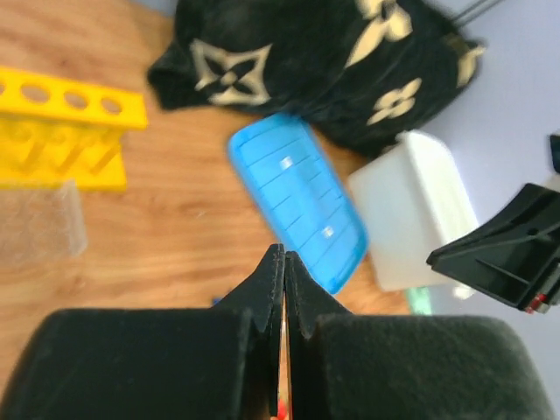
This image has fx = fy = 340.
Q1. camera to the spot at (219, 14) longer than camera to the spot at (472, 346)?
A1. Yes

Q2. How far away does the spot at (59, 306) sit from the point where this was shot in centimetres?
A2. About 33.4 centimetres

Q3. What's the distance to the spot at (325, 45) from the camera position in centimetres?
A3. About 50.1 centimetres

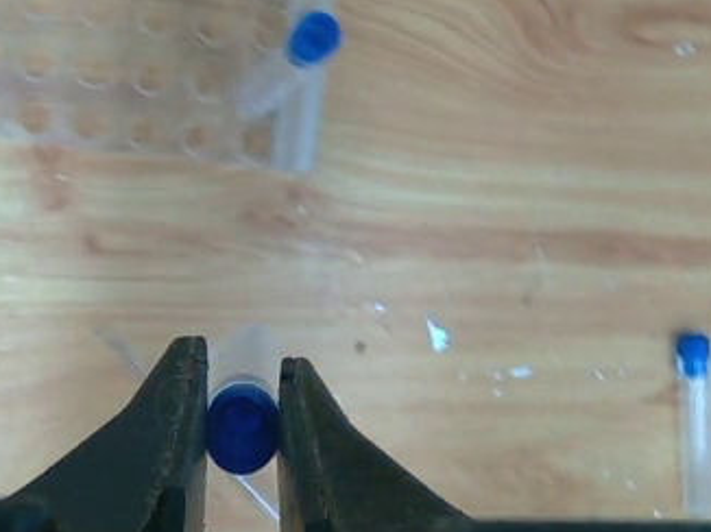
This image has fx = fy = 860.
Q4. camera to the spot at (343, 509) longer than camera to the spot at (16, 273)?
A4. No

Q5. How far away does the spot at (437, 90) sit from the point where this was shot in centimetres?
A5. About 34.2 centimetres

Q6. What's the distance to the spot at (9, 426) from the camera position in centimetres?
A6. About 30.5 centimetres

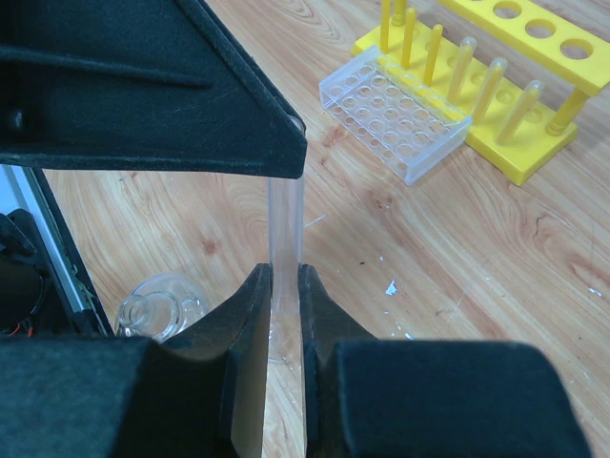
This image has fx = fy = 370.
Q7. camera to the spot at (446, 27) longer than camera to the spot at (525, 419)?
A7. Yes

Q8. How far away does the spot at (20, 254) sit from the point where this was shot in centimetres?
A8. About 36.6 centimetres

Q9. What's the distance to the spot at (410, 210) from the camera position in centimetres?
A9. About 34.3 centimetres

